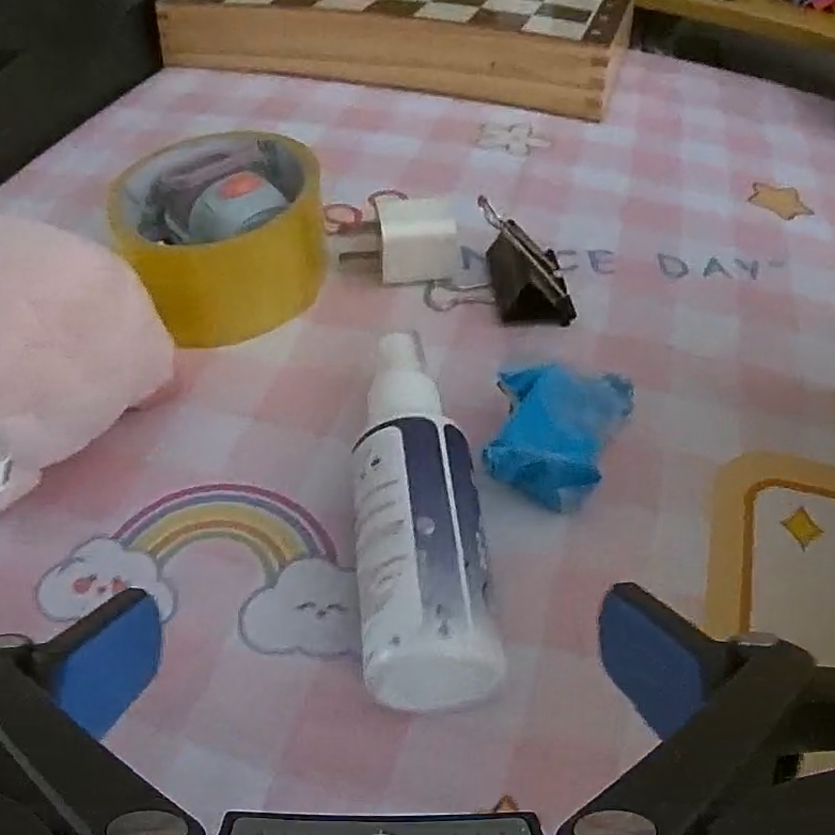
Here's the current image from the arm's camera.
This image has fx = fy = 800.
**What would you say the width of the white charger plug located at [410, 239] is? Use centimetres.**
3.2 cm

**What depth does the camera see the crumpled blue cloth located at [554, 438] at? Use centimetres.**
Around 21.7 cm.

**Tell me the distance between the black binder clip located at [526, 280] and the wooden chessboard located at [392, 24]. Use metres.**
Roughly 0.215 m in a straight line.

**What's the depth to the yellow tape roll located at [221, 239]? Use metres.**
0.270 m from the camera.

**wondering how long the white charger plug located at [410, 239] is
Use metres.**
I'd say 0.046 m.

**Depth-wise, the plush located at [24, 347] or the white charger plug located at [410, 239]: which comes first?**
The plush is the nearer one.

